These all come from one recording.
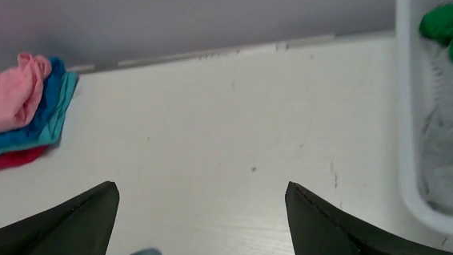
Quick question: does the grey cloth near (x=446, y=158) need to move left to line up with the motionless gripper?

Yes

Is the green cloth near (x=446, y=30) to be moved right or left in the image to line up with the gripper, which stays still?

left

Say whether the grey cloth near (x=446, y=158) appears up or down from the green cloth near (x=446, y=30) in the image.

down

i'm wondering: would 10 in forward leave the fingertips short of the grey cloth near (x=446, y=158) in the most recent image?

No

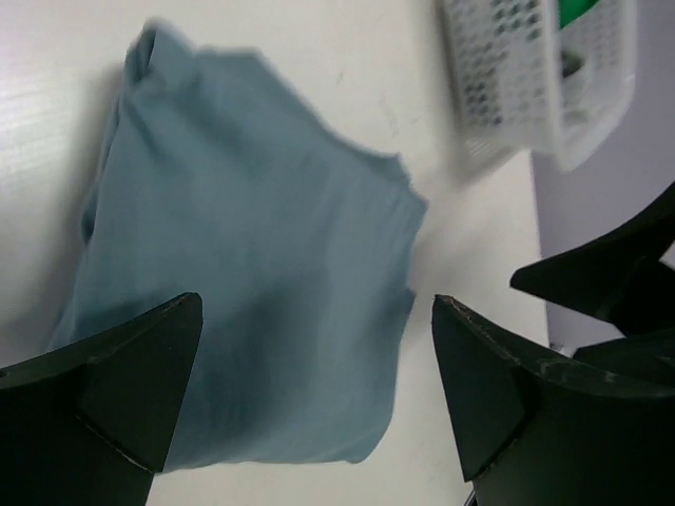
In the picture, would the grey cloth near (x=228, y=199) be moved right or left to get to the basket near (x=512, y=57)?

right

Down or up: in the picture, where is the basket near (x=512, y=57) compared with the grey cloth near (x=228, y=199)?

up

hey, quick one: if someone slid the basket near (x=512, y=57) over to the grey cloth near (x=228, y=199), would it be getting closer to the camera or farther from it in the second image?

closer

